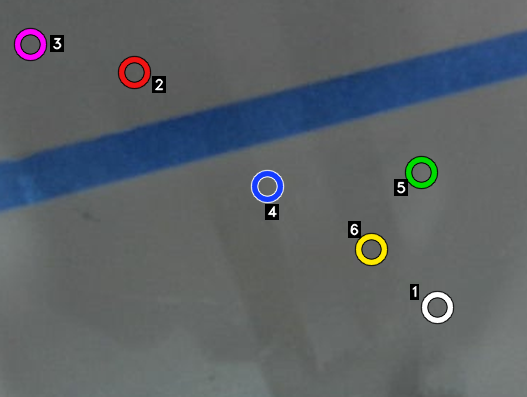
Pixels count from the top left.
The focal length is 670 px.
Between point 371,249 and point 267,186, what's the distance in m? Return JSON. {"value_m": 0.030}
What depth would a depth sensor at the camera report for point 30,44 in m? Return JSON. {"value_m": 0.137}
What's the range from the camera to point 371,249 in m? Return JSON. {"value_m": 0.157}
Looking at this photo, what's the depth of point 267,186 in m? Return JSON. {"value_m": 0.150}
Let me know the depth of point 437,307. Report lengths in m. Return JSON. {"value_m": 0.164}
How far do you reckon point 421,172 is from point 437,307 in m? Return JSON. {"value_m": 0.036}
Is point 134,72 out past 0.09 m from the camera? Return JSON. {"value": true}
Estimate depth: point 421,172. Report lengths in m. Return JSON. {"value_m": 0.154}
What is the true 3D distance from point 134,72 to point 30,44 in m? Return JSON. {"value_m": 0.020}
